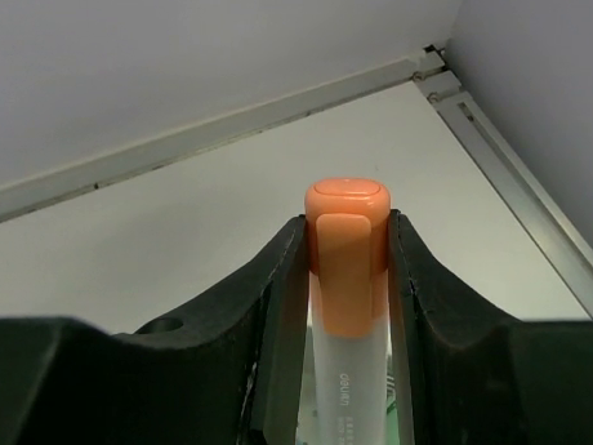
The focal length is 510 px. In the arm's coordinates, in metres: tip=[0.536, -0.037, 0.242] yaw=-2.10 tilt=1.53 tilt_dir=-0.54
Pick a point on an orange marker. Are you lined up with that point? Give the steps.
Orange marker: at (346, 209)
Where the gripper would land if lowered straight down: (349, 228)
Offset right in the image ~ -0.001 m
Offset up in the image ~ -0.002 m
Image right, in the arm's axes = (cos(yaw), sin(yaw)) = (cos(-2.10), sin(-2.10)) = (-0.505, -0.863)
Image up, in the arm's axes = (-sin(yaw), cos(yaw)) = (0.863, -0.505)
Move = offset right * image right + offset up * image up = -0.001 * (-0.505, -0.863) + (-0.002) * (0.863, -0.505) = (-0.001, 0.002) m
New position = tip + move = (0.536, -0.037) + (-0.001, 0.002) = (0.535, -0.035) m
Distance to move = sqrt((-0.001)**2 + 0.002**2) = 0.002 m
Lined up (within 0.02 m)? 0.002 < 0.02, so yes
